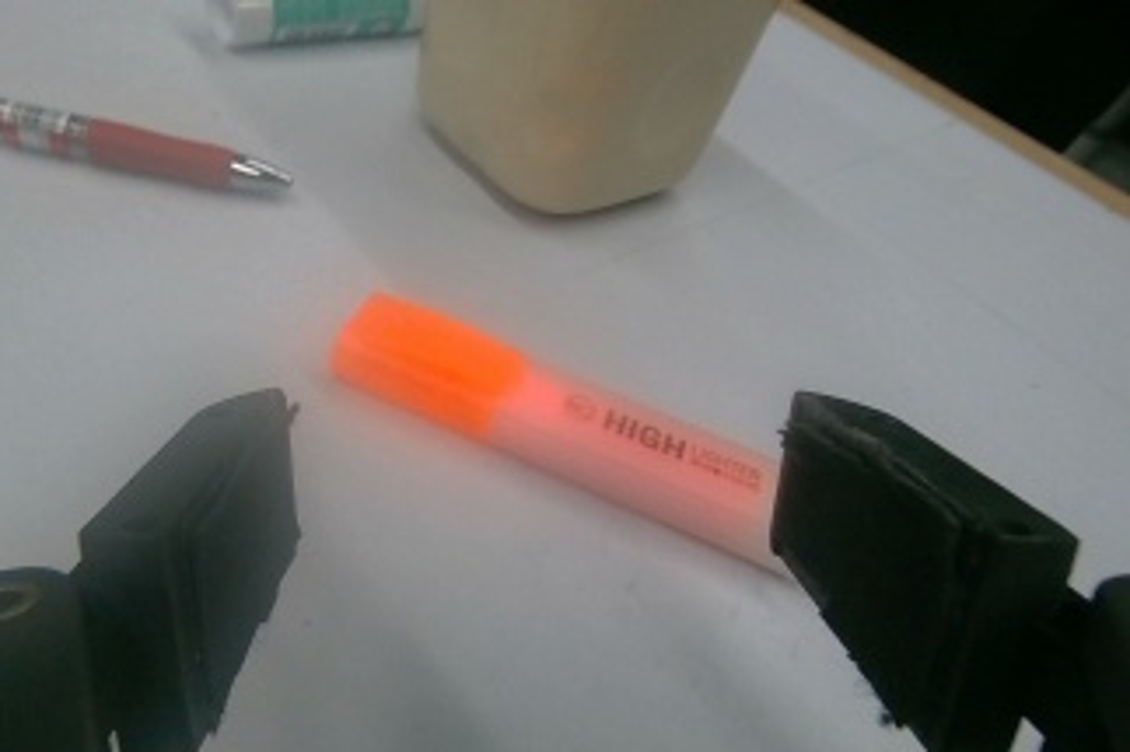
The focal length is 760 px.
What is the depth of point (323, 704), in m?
0.132
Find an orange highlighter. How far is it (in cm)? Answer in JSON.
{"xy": [558, 428], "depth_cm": 16.7}
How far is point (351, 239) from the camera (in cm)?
21.5
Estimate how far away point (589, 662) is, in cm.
14.8
